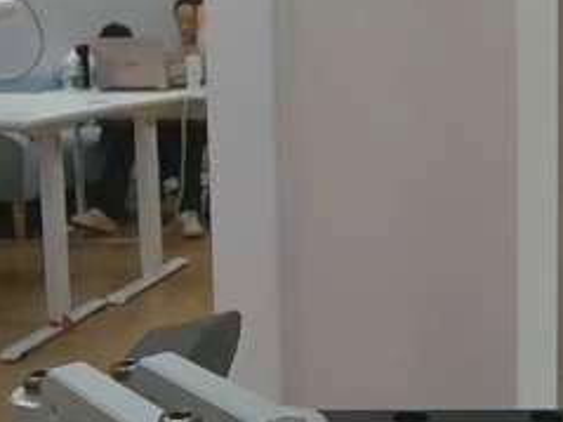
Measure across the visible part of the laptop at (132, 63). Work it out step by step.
True span ≈ 33.8 cm
Opposite edges: (93, 65), (164, 62)
Span in pixels = √((164 − 93)² + (65 − 62)²) = 71 px
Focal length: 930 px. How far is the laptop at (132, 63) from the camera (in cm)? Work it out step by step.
Distance = focal length × true span ÷ span in pixels = 930 × 33.8 ÷ 71 = 442.7 cm
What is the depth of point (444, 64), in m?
0.68
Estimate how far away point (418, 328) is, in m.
0.70
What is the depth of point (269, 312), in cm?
70.5
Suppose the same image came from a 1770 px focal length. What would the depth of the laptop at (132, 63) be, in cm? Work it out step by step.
Distance = focal length × true span ÷ span in pixels = 1770 × 33.8 ÷ 71 = 842.6 cm
